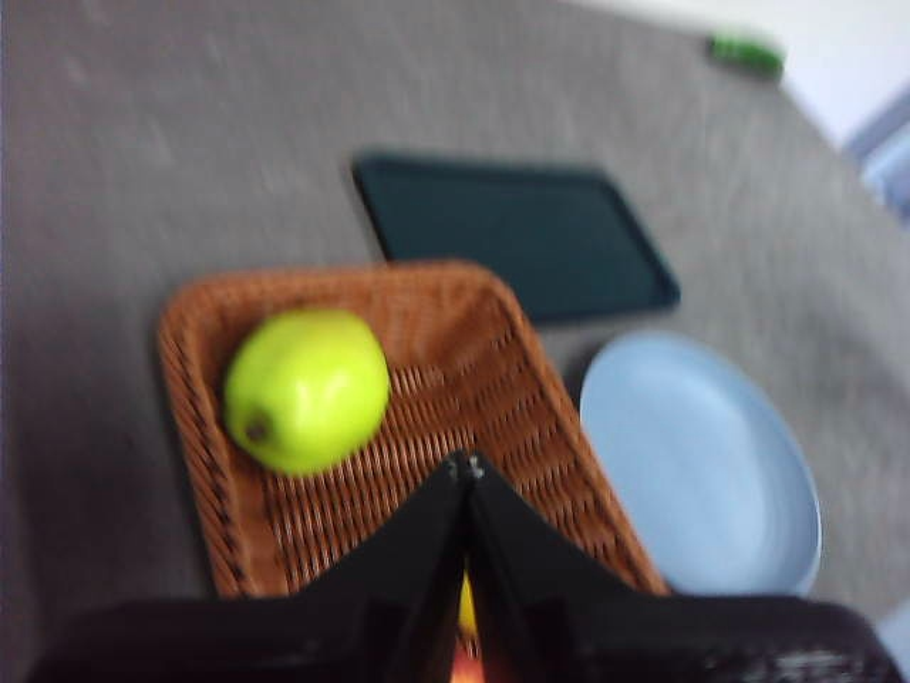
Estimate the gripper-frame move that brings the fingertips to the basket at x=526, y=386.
right 3.5cm, then down 8.1cm, then forward 22.2cm
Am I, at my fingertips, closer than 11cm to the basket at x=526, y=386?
no
